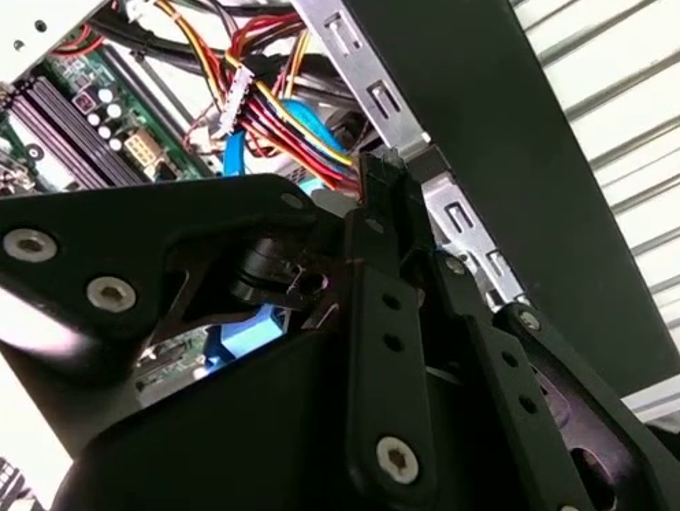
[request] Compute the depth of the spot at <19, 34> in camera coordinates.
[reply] 15.6 cm
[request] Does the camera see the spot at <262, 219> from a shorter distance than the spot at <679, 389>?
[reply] Yes
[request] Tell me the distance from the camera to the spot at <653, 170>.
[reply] 34.3 cm
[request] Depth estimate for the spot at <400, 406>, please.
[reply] 7.3 cm
